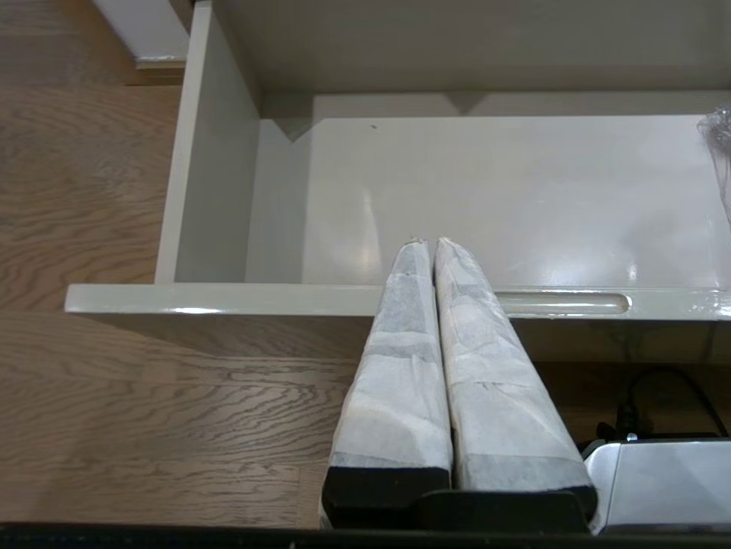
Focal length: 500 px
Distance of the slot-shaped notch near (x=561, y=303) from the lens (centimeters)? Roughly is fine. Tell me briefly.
Seen from the camera, the slot-shaped notch near (x=561, y=303) lies at a depth of 29 cm.
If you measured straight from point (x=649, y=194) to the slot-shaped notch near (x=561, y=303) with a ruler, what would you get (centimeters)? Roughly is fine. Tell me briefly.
The actual distance between point (x=649, y=194) and the slot-shaped notch near (x=561, y=303) is close to 32 cm.
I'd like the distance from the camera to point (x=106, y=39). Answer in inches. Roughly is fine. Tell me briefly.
Along the camera's viewing axis, point (x=106, y=39) is 41 in out.
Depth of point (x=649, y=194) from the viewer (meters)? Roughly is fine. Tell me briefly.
The z-distance from the camera to point (x=649, y=194) is 0.52 m.
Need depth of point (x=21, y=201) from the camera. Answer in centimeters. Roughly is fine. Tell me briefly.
Seen from the camera, point (x=21, y=201) lies at a depth of 106 cm.
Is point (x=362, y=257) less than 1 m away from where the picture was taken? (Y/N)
Y.
